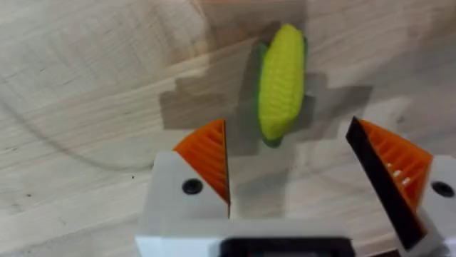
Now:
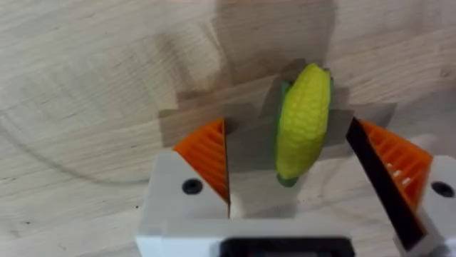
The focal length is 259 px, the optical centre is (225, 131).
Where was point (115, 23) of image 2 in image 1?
out of view
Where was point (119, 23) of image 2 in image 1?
out of view
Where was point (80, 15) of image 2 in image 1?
out of view
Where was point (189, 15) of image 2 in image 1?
out of view
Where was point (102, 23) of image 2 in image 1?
out of view
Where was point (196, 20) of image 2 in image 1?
out of view
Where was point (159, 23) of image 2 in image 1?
out of view
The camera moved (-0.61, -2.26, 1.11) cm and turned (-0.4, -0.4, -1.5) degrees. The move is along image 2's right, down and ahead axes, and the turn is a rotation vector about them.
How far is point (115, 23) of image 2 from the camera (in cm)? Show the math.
In image 1: out of view, so can't triangulate
Depth ≈ 13.3 cm
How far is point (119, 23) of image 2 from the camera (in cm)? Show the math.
In image 1: out of view, so can't triangulate
Depth ≈ 13.3 cm
